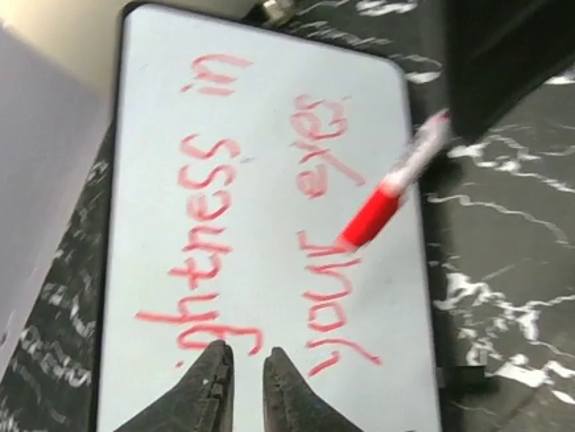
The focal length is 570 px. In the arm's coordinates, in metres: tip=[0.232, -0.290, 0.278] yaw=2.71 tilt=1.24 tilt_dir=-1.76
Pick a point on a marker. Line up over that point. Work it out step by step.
Marker: at (430, 140)
Where the gripper would land: (488, 416)
Gap right in the picture: about 0.033 m, after correcting for the viewing angle (in raw pixels, the point is left of the landing spot)
Gap up in the picture: about 0.088 m
Picture right, in the arm's axes = (cos(yaw), sin(yaw)) = (cos(2.71), sin(2.71)) = (-0.908, 0.418)
Picture up, in the arm's axes = (-sin(yaw), cos(yaw)) = (-0.418, -0.908)
Move = gap right * picture right + gap up * picture up = 0.033 * (-0.908, 0.418) + 0.088 * (-0.418, -0.908) = (-0.067, -0.066) m
New position = tip + move = (0.232, -0.290) + (-0.067, -0.066) = (0.165, -0.356) m
Distance to move = sqrt((-0.067)^2 + (-0.066)^2) = 0.094 m
Already lined up (within 0.02 m)? 0.094 >= 0.02, so no
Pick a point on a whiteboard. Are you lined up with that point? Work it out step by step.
Whiteboard: at (263, 134)
Where the gripper would land: (488, 416)
Gap right in the picture: about -0.092 m
Gap up in the picture: about 0.173 m
Picture right, in the arm's axes = (cos(yaw), sin(yaw)) = (cos(2.71), sin(2.71)) = (-0.908, 0.418)
Picture up, in the arm's axes = (-sin(yaw), cos(yaw)) = (-0.418, -0.908)
Move = gap right * picture right + gap up * picture up = -0.092 * (-0.908, 0.418) + 0.173 * (-0.418, -0.908) = (0.011, -0.196) m
New position = tip + move = (0.232, -0.290) + (0.011, -0.196) = (0.243, -0.486) m
Distance to move = sqrt(0.011^2 + (-0.196)^2) = 0.196 m
Lined up (within 0.02 m)? 0.196 >= 0.02, so no
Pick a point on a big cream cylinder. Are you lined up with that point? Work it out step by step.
Big cream cylinder: at (57, 4)
Where the gripper would land: (488, 416)
Gap right in the picture: about -0.227 m
Gap up in the picture: about 0.294 m
Picture right, in the arm's axes = (cos(yaw), sin(yaw)) = (cos(2.71), sin(2.71)) = (-0.908, 0.418)
Picture up, in the arm's axes = (-sin(yaw), cos(yaw)) = (-0.418, -0.908)
Move = gap right * picture right + gap up * picture up = -0.227 * (-0.908, 0.418) + 0.294 * (-0.418, -0.908) = (0.083, -0.362) m
New position = tip + move = (0.232, -0.290) + (0.083, -0.362) = (0.315, -0.652) m
Distance to move = sqrt(0.083^2 + (-0.362)^2) = 0.371 m
Lined up (within 0.02 m)? 0.371 >= 0.02, so no
